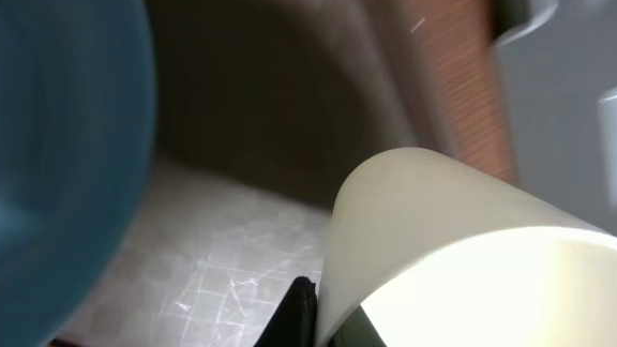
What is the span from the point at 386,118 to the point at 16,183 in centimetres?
15.9

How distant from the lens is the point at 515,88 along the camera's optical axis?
18.9 cm

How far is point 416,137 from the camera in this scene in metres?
0.184

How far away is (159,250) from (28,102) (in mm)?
74

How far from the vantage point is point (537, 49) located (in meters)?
0.171

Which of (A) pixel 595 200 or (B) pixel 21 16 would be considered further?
(A) pixel 595 200

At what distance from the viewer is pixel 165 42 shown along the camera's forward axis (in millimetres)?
142

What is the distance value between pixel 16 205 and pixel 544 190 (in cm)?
25.0

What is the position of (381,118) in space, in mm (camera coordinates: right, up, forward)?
(38, 28, 178)

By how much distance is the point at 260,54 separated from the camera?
15.5 cm

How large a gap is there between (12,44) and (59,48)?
1.4 centimetres

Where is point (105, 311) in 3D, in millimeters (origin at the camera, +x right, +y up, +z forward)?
(-84, -57, 144)

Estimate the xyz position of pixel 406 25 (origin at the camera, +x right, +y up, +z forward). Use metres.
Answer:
(0.051, 0.077, 0.179)

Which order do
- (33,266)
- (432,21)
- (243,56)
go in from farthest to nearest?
(432,21)
(243,56)
(33,266)

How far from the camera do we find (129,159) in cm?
9.9

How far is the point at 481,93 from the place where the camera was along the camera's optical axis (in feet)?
0.656

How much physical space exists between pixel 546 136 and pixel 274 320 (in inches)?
7.19

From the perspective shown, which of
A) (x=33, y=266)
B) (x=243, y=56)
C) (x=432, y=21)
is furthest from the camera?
(x=432, y=21)

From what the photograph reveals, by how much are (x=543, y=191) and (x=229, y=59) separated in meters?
0.183

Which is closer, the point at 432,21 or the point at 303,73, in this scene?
the point at 303,73

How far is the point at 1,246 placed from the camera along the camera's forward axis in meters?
0.130

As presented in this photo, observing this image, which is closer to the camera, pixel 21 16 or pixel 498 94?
pixel 21 16

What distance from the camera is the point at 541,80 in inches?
6.89
